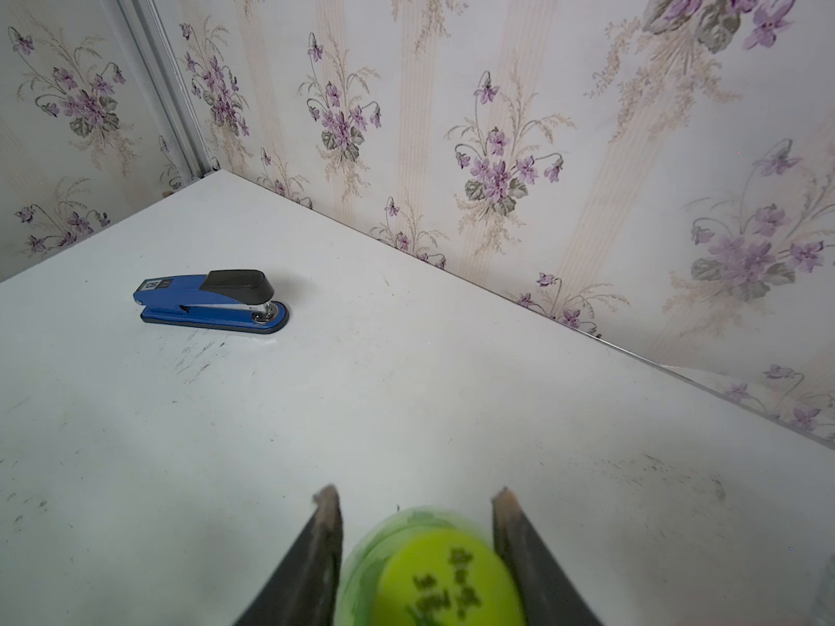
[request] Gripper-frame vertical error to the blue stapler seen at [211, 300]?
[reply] Down by 6.4 centimeters.
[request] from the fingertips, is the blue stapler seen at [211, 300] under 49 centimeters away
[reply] Yes.
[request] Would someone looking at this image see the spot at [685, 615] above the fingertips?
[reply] No.
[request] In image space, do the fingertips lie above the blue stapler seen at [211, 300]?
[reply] No.
